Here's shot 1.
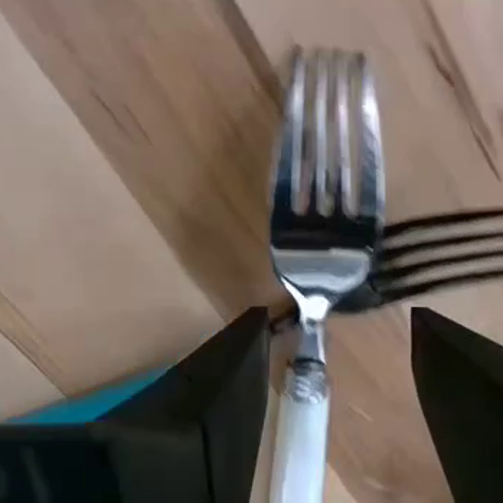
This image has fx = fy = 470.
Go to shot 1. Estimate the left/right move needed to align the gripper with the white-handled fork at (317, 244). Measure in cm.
Left by 0.7 centimetres

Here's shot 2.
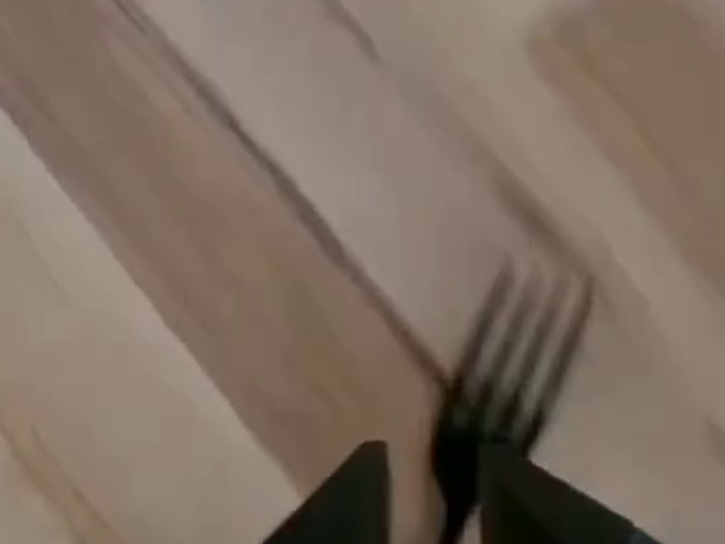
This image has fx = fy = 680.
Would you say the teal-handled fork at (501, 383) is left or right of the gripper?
Right

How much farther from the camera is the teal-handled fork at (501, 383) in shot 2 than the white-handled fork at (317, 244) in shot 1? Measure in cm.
4.7 centimetres

